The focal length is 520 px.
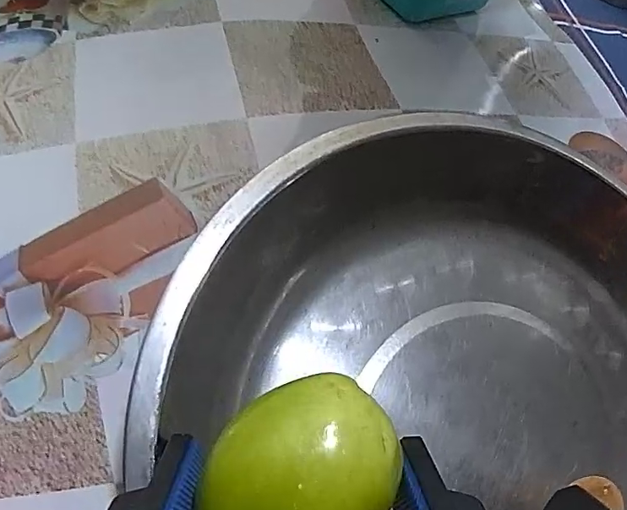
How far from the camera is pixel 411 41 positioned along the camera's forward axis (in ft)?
0.799

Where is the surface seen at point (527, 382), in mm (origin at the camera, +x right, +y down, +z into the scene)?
(79, 45, 174)

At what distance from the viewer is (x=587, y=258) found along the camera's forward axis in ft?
0.641

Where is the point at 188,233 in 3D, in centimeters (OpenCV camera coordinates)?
(-4.2, -0.7, 17.2)

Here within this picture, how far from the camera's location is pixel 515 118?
23.4 cm

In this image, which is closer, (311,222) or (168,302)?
(168,302)

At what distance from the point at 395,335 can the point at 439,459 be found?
0.145ft

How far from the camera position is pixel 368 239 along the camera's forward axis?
0.584ft

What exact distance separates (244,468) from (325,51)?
0.624 feet

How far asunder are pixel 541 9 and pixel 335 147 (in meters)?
0.240

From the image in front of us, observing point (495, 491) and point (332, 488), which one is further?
point (495, 491)

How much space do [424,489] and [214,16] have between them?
0.706 feet

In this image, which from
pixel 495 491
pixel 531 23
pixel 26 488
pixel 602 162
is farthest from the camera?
pixel 531 23

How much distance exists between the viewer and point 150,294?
0.525 feet

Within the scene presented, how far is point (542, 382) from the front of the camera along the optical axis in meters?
0.176

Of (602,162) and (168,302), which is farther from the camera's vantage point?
(602,162)

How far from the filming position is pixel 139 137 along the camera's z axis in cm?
18.4

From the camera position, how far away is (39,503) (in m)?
0.125

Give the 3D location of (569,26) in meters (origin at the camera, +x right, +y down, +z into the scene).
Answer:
(0.173, -0.158, 0.297)

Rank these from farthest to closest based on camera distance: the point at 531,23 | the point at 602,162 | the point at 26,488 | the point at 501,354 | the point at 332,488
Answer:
1. the point at 531,23
2. the point at 602,162
3. the point at 501,354
4. the point at 26,488
5. the point at 332,488

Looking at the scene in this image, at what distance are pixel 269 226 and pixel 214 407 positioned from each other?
0.176ft

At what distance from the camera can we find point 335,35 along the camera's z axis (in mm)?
232

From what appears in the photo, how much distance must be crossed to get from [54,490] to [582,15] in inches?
16.11
